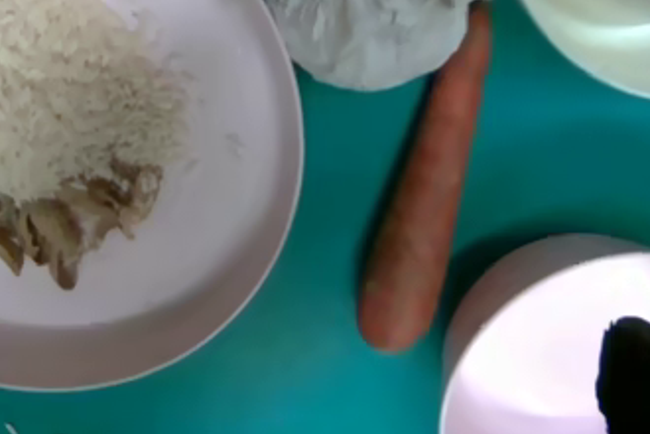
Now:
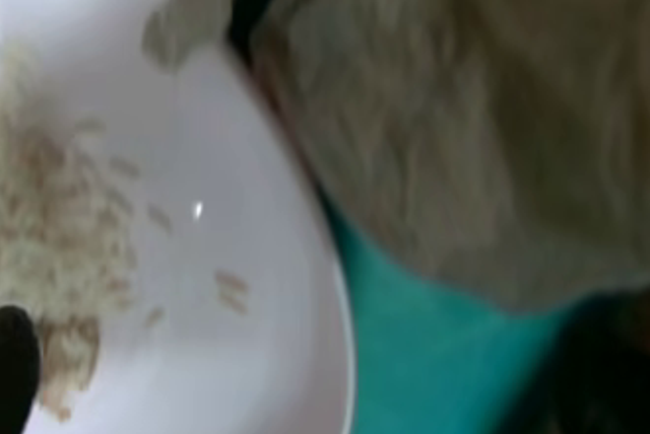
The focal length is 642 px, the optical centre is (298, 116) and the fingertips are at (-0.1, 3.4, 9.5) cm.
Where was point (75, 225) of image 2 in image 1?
[162, 106]
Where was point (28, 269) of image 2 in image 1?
[135, 128]
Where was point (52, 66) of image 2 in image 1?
[164, 24]
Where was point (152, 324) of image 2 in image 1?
[190, 169]
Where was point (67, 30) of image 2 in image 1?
[183, 7]
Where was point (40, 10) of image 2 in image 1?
out of view
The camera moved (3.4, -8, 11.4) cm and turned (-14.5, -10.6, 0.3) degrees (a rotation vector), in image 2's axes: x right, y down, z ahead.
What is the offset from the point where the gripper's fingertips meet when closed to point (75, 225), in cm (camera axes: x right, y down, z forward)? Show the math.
Same point in image 1: (162, 106)
Lens distortion: small
With the camera's turn undone = (162, 106) rotated by (14.5, 10.6, -0.3) degrees = (280, -59)
Shift in y = -59 − 225 = -284 px
Pixels from centre = -59 − 116 = -175 px
Depth = (focal length × move down − pixels from centre × move ahead) ÷ shift = (642 × (-8) − (-175) × 11.4) ÷ (-284) = (-5136 − (-1995)) ÷ (-284) = -3141 ÷ (-284) = 11.1 cm
Right of the camera = (x − centre x) × depth ÷ focal length = (75 − 298) × 11.1 ÷ 642 = -3.9 cm
Down from the camera = (y − centre y) × depth ÷ focal length = (225 − 116) × 11.1 ÷ 642 = 1.9 cm
Offset = (right, down, depth) − fingertips = (-3.9, 1.9, 11.1) − (-0.1, 3.4, 9.5) = (-3.8, -1.5, 1.6) cm
Between the fingers? no
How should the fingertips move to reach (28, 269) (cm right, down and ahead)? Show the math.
Same point in image 1: (135, 128)
Lens distortion: small
With the camera's turn undone = (135, 128) rotated by (14.5, 10.6, -0.3) degrees = (255, -35)
Shift in y = -35 − 269 = -304 px
Pixels from centre = -35 − 116 = -151 px
Depth = (focal length × move down − pixels from centre × move ahead) ÷ shift = (642 × (-8) − (-151) × 11.4) ÷ (-304) = (-5136 − (-1721.4)) ÷ (-304) = -3414.6 ÷ (-304) = 11.2 cm
Right of the camera = (x − centre x) × depth ÷ focal length = (28 − 298) × 11.2 ÷ 642 = -4.7 cm
Down from the camera = (y − centre y) × depth ÷ focal length = (269 − 116) × 11.2 ÷ 642 = 2.7 cm
Offset = (right, down, depth) − fingertips = (-4.7, 2.7, 11.2) − (-0.1, 3.4, 9.5) = (-4.6, -0.7, 1.7) cm
Between the fingers? no
